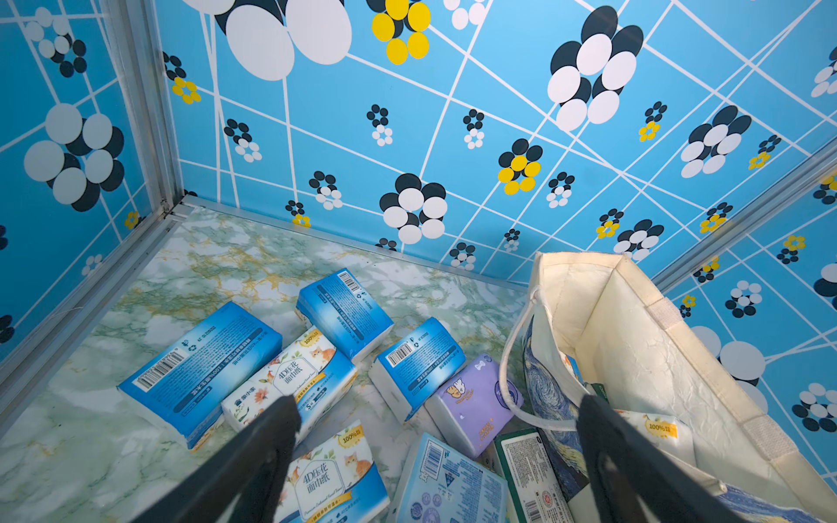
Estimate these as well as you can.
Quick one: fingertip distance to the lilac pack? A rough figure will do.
Approximately 40 cm
